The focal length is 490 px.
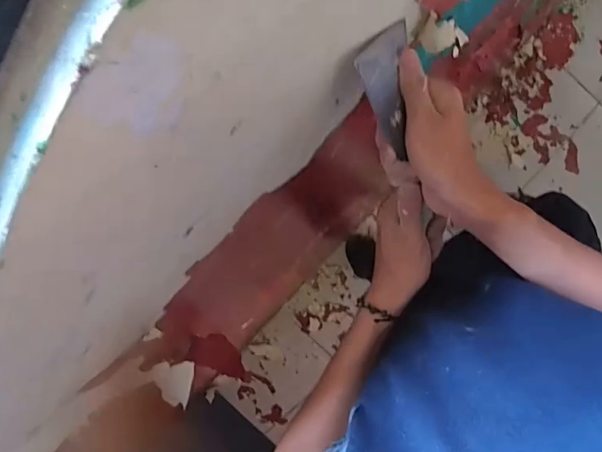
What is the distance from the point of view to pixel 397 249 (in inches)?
16.38

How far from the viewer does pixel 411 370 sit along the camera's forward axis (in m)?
0.36

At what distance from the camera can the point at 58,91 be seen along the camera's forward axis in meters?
0.14

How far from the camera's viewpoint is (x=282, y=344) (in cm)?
174.5

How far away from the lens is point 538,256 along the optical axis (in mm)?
354

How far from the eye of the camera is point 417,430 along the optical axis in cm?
28.0

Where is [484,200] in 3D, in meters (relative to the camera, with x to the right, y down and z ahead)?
(0.138, -0.018, 0.348)

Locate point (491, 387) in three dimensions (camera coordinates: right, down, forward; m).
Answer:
(0.108, 0.096, 0.258)

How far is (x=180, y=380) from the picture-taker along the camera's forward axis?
0.69 meters

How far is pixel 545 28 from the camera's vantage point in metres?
1.21

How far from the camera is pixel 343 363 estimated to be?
446 millimetres
